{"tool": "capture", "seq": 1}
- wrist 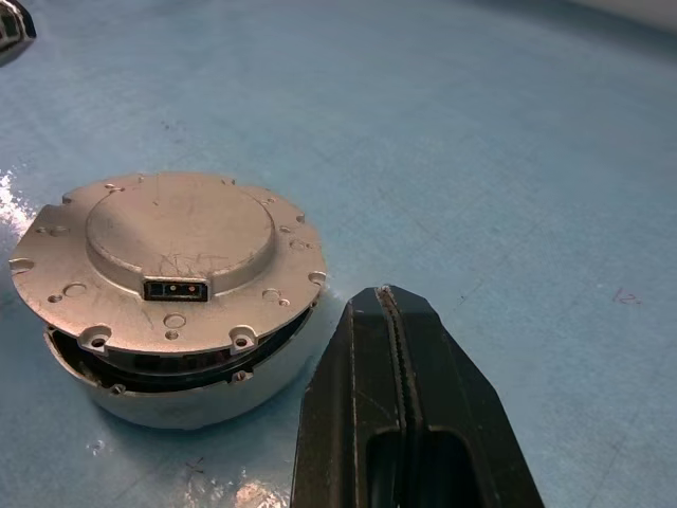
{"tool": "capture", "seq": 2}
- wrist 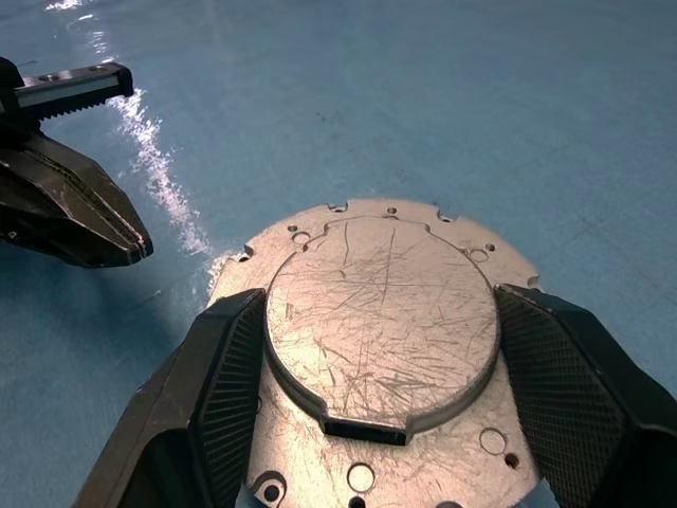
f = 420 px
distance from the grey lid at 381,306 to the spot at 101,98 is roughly 14.5 cm
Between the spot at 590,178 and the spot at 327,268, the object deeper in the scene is the spot at 590,178.
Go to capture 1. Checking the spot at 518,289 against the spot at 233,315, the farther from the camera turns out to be the spot at 518,289.
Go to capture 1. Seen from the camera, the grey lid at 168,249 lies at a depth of 12.8 cm.
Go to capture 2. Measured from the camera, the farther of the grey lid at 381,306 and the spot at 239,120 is the spot at 239,120.
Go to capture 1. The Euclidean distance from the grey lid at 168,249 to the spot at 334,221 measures 12.5 cm.
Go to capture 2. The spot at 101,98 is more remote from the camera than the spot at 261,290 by 6.0 cm.
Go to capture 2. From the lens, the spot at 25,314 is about 15.7 cm away.
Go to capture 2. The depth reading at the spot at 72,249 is 12.2 cm.
